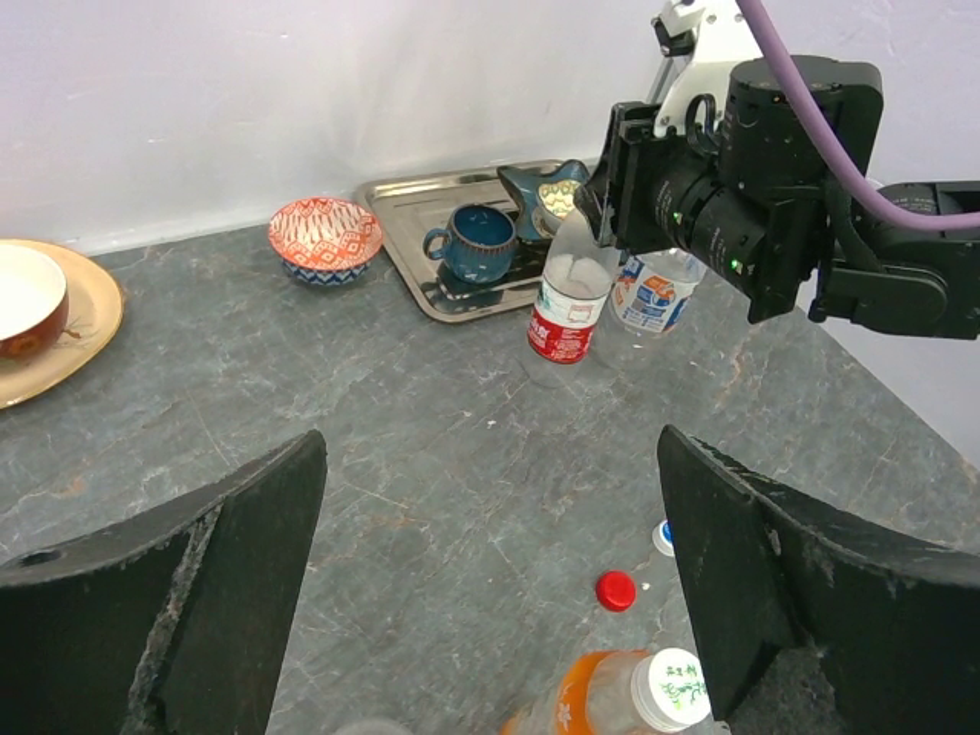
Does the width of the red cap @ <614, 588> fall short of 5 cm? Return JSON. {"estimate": true}
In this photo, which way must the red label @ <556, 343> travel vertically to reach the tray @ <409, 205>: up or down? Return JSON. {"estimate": "up"}
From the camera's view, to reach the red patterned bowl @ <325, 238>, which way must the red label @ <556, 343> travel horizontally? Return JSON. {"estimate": "left"}
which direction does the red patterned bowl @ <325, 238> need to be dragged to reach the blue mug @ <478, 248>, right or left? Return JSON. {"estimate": "right"}
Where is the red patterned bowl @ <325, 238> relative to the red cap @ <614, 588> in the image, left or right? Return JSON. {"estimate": "left"}
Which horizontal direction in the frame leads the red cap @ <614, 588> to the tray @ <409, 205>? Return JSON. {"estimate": "left"}
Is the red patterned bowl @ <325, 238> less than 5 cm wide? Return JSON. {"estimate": false}
